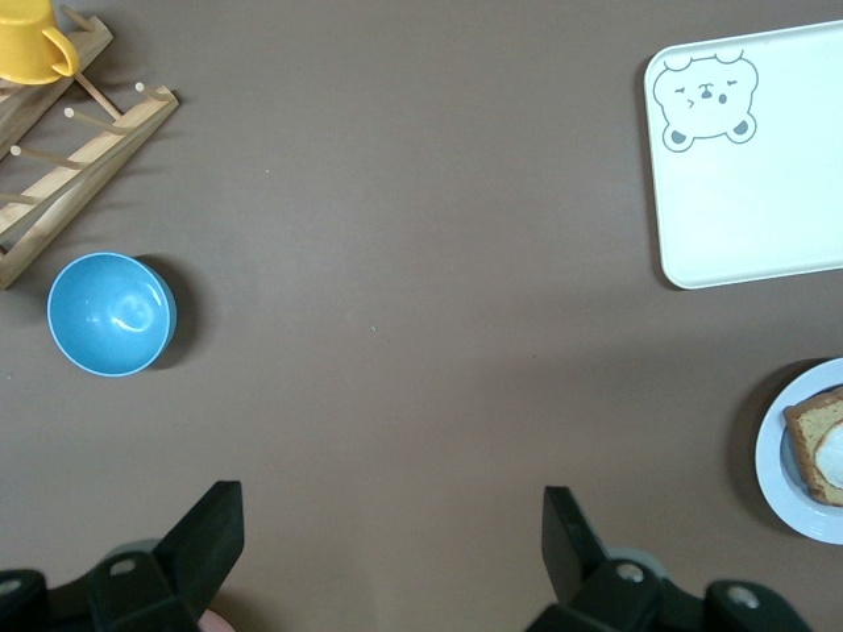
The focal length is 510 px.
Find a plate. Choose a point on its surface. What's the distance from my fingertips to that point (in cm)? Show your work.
Where the fingertips would meet: pixel (393, 514), depth ≈ 16.4 cm
Plate: pixel (744, 121), depth ≈ 56.7 cm
Forward = object depth − fingertip depth = 56.7 − 16.4 = 40.3 cm
Right of the fingertips ≈ 36.8 cm
Down from the fingertips ≈ -28.7 cm
Straight-line distance = √(forward² + right² + down²) = √(40.3² + 36.8² + (-28.7)²) = 61.7 cm
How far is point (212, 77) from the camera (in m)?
0.576
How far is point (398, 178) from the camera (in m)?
0.583
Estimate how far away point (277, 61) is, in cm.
57.3
